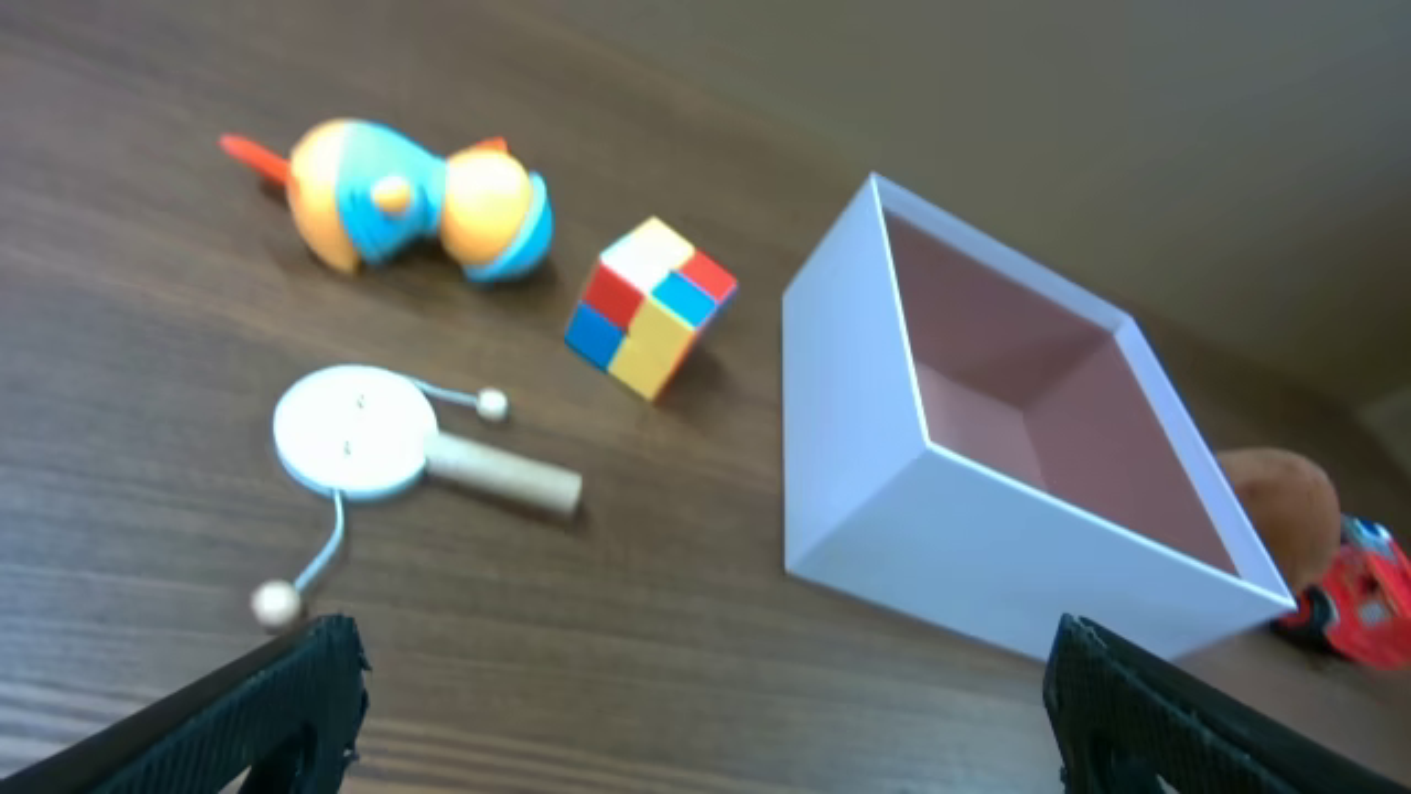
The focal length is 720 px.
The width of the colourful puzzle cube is 5.2 cm.
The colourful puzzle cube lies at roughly 29.7 cm from the camera.
